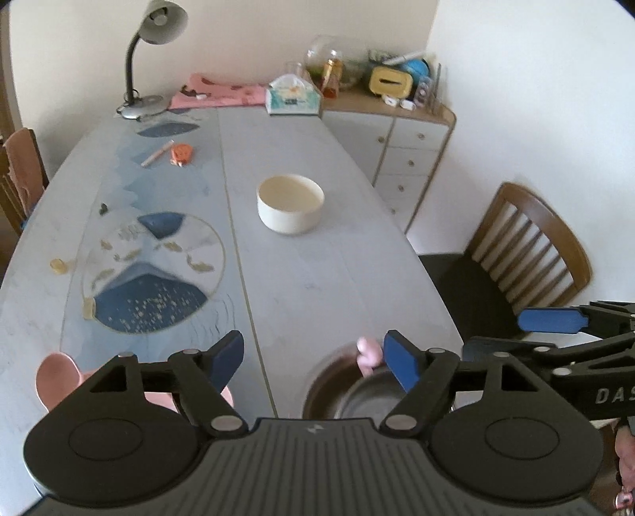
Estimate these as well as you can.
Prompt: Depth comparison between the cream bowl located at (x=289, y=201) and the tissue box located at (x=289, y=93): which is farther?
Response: The tissue box

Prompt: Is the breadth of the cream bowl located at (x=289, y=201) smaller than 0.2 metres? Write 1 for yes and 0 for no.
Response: 1

